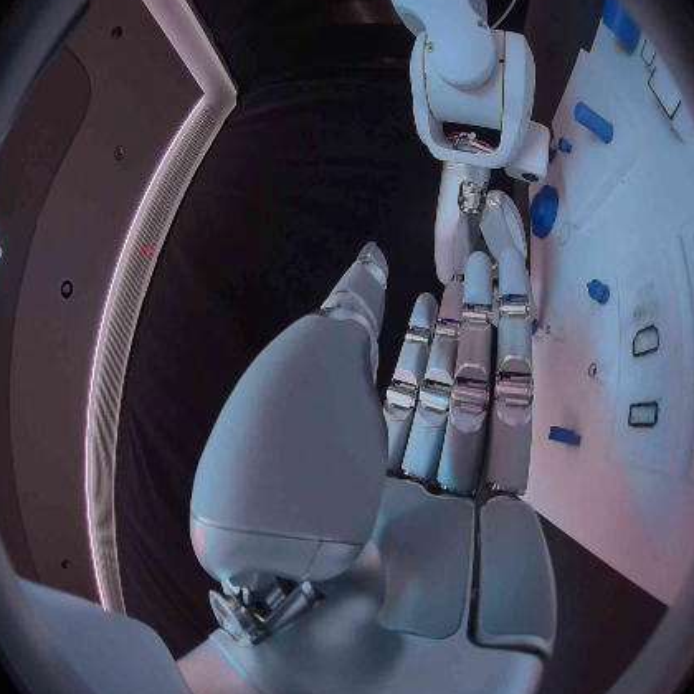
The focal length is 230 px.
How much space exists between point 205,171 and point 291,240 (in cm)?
88.9

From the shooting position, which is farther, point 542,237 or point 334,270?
point 334,270

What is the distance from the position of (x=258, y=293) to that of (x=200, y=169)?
38.99 inches

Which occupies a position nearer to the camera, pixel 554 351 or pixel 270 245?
pixel 554 351

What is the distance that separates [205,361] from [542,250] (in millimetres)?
999

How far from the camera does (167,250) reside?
0.996 meters

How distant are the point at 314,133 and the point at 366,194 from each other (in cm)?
41.8

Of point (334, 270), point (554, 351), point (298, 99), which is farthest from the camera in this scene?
point (298, 99)

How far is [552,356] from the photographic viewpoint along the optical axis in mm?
181

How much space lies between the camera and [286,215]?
0.770m

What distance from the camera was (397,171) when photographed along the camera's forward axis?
68.8 cm

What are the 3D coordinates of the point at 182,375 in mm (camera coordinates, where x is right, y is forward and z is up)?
(-701, 809, -99)

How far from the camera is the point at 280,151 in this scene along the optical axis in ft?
2.810

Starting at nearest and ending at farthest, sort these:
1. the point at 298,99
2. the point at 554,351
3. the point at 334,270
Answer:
1. the point at 554,351
2. the point at 334,270
3. the point at 298,99

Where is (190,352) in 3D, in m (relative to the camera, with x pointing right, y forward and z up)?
(-0.652, 0.811, -0.021)

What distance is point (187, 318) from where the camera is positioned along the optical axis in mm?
848

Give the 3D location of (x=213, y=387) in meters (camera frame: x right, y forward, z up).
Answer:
(-0.493, 0.746, -0.120)

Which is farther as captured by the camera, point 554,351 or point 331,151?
point 331,151

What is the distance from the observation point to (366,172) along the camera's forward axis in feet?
2.347

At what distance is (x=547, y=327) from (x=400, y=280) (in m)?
0.465

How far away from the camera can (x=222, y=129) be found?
1.090 metres

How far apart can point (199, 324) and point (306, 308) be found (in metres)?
0.507

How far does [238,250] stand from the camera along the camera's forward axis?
0.812 meters
